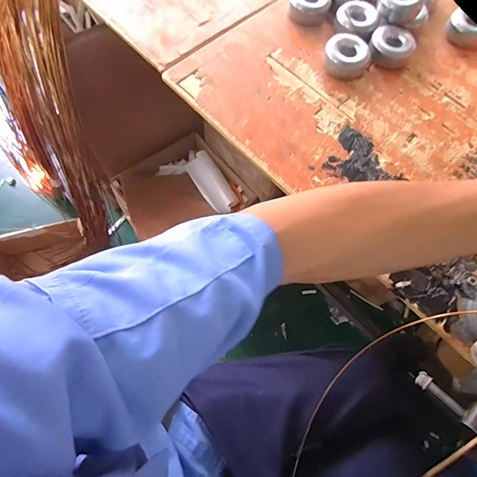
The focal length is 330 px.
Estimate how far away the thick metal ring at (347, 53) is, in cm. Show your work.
Edge pixels: (324, 56), (370, 56)
Actual span ≈ 7.8 cm
Span in the image = 370 - 324 = 46 px
Distance from the camera = focal length · actual span / span in the image = 330 · 7.8 / 46 = 56.0 cm
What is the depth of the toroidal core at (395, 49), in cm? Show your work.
Edge pixels: (368, 45), (416, 45)
Actual span ≈ 8.1 cm
Span in the image = 416 - 368 = 48 px
Distance from the camera = focal length · actual span / span in the image = 330 · 8.1 / 48 = 55.7 cm
